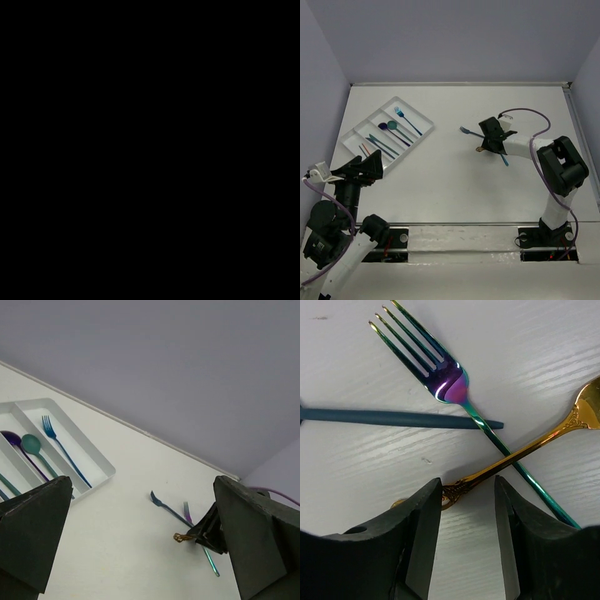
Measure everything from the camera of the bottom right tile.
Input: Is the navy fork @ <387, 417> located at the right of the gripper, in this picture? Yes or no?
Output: no
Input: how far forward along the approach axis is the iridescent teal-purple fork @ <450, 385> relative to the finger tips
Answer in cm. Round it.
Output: 4 centimetres.
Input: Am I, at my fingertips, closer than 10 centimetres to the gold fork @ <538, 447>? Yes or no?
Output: yes
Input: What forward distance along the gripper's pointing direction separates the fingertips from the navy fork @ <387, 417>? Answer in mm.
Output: About 34 millimetres along the axis.
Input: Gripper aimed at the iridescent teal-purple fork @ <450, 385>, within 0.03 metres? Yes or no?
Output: no
